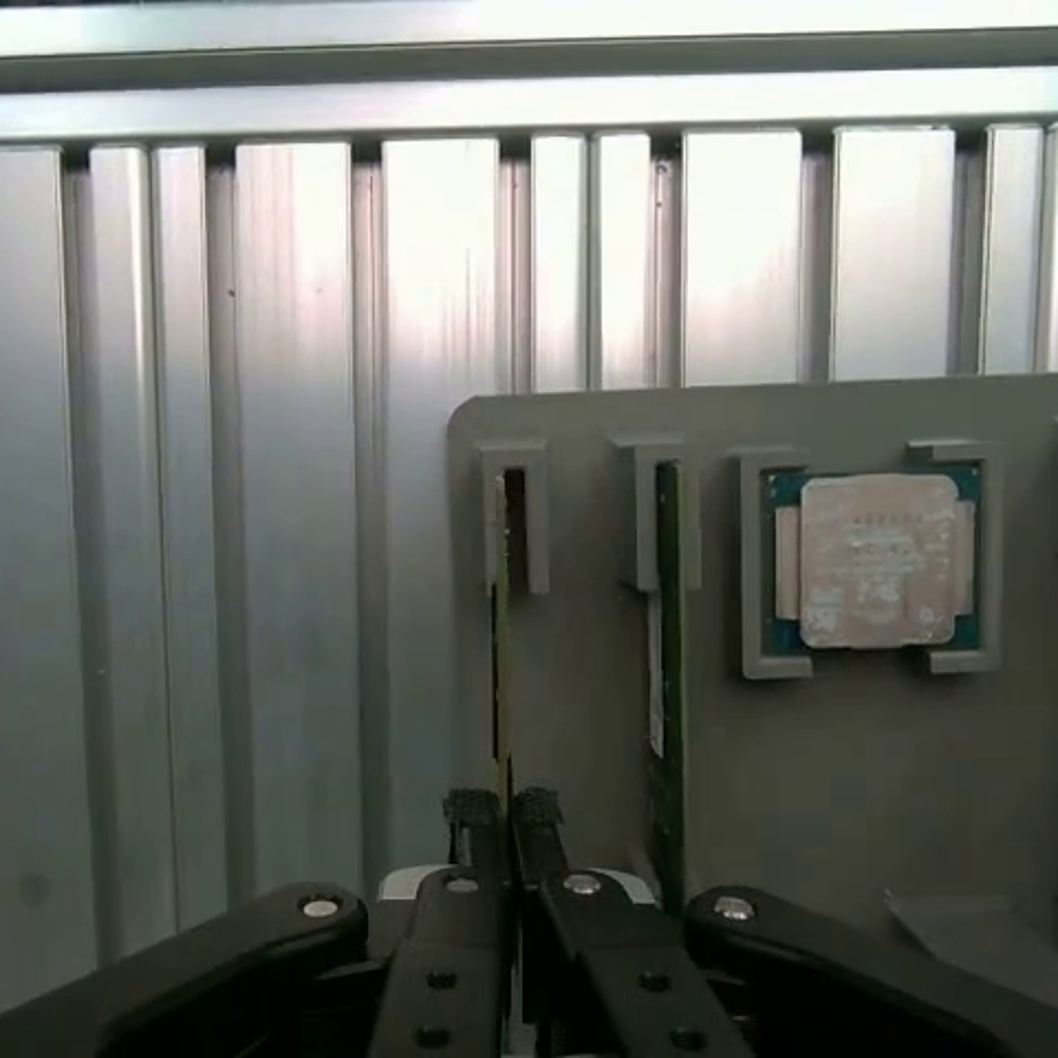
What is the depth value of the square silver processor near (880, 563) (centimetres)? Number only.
20.9

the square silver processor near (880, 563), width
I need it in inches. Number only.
1.6

